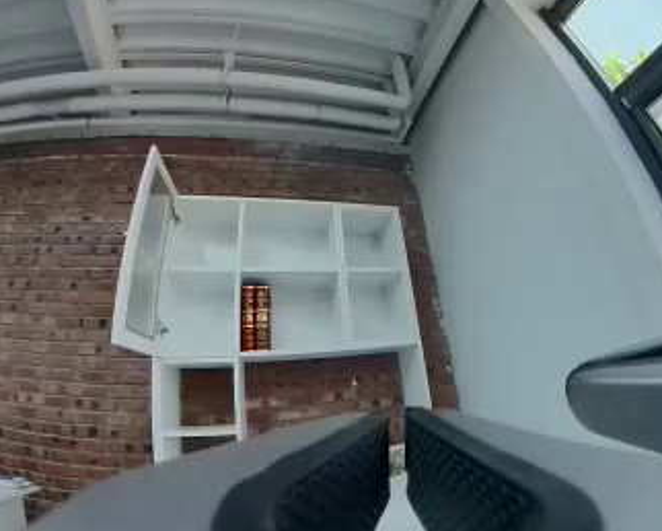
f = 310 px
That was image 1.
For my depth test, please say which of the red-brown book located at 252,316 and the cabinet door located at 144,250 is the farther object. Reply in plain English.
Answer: The red-brown book is further.
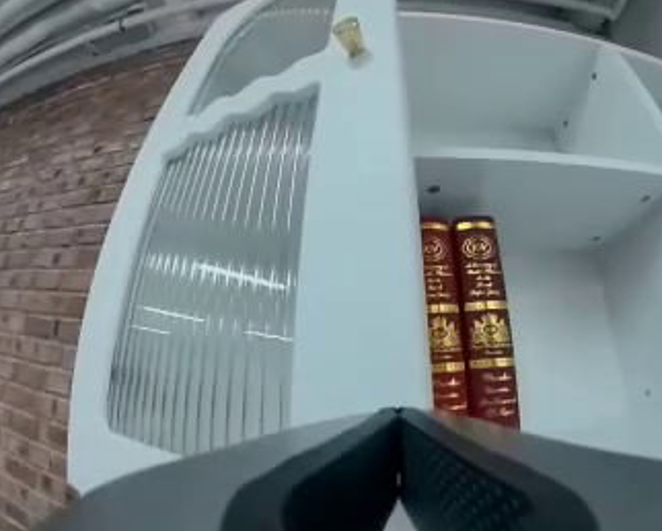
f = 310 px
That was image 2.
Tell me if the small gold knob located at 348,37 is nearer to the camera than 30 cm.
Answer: yes
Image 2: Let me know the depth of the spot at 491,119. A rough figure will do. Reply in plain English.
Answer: The camera is 56 cm from the spot at 491,119.
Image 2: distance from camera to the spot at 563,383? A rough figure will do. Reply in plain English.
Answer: About 38 cm from the camera.
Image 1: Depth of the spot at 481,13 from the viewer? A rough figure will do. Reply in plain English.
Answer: Estimated at 114 cm.
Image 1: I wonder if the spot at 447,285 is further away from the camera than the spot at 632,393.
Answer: yes
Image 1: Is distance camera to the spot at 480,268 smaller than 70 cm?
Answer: no
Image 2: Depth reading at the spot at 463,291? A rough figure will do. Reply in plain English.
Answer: The spot at 463,291 sits about 30 cm away.
